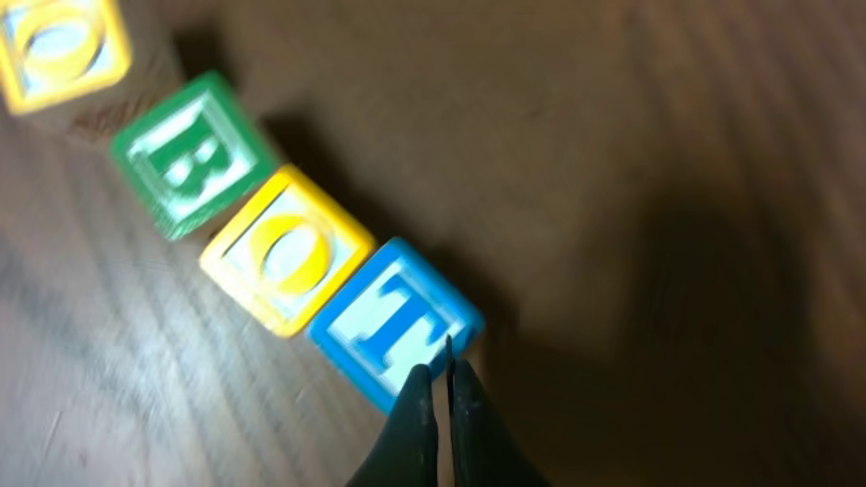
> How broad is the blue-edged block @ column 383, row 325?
1.2 inches
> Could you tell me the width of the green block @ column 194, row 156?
1.2 inches
